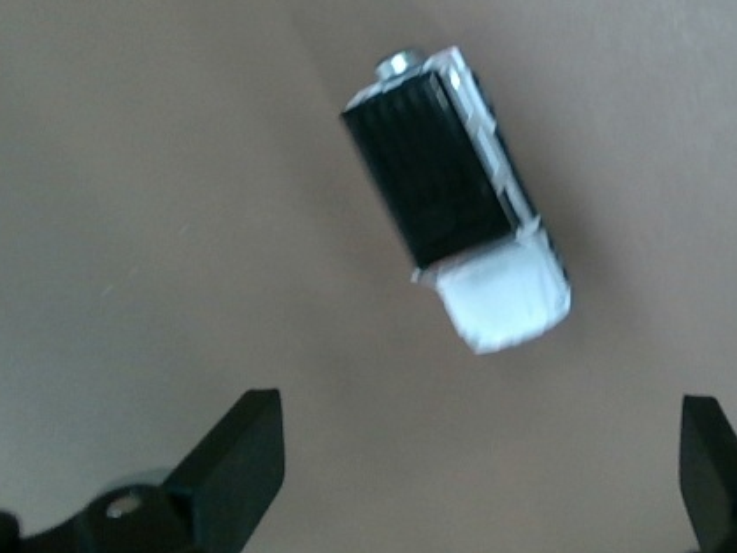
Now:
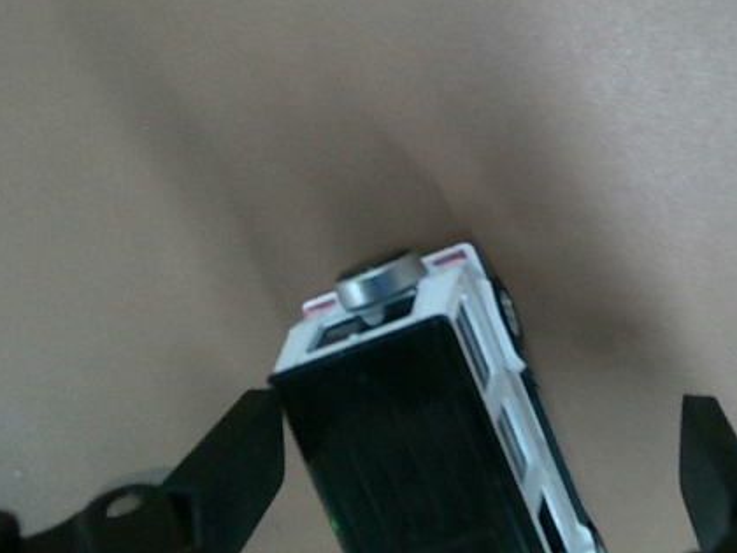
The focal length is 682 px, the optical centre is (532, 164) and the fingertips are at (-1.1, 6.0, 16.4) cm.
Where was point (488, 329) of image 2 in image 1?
[468, 91]
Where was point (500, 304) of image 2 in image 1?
[478, 88]
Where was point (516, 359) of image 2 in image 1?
[490, 121]
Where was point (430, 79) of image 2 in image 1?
out of view
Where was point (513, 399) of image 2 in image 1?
[484, 134]
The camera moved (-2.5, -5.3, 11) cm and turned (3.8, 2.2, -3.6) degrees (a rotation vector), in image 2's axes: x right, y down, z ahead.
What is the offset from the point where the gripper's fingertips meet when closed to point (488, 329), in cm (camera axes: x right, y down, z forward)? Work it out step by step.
Match in image 1: (468, 91)
Lens distortion: small
Without the rotation = (468, 91) rotated by (-3.8, -2.2, 3.6) degrees = (445, 132)
Parallax in y = 132 - 329 = -197 px
Pixels from centre = 132 - 164 = -32 px
Depth = (focal length * move down - pixels from centre * move ahead) / parallax = (682 * (-5.3) - (-32) * 11) / (-197) = (-3614.6 - (-352)) / (-197) = -3262.6 / (-197) = 16.6 cm
Right of the camera = (x - centre x) * depth / focal length = (488 - 532) * 16.6 / 682 = -1.1 cm
Down from the camera = (y - centre y) * depth / focal length = (329 - 164) * 16.6 / 682 = 4.0 cm
From the fingertips = (right, down, depth) - fingertips = (-1.1, 4.0, 16.6) - (-1.1, 6.0, 16.4) = (0.0, -2.0, 0.2) cm
Between the fingers? no
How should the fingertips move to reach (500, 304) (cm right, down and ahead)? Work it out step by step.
Match in image 1: (478, 88)
Lens distortion: small
Without the rotation = (478, 88) rotated by (-3.8, -2.2, 3.6) degrees = (455, 129)
Parallax in y = 129 - 304 = -175 px
Pixels from centre = 129 - 164 = -35 px
Depth = (focal length * move down - pixels from centre * move ahead) / parallax = (682 * (-5.3) - (-35) * 11) / (-175) = (-3614.6 - (-385)) / (-175) = -3229.6 / (-175) = 18.5 cm
Right of the camera = (x - centre x) * depth / focal length = (500 - 532) * 18.5 / 682 = -0.9 cm
Down from the camera = (y - centre y) * depth / focal length = (304 - 164) * 18.5 / 682 = 3.8 cm
From the fingertips = (right, down, depth) - fingertips = (-0.9, 3.8, 18.5) - (-1.1, 6.0, 16.4) = (0.2, -2.2, 2.1) cm
Between the fingers? no
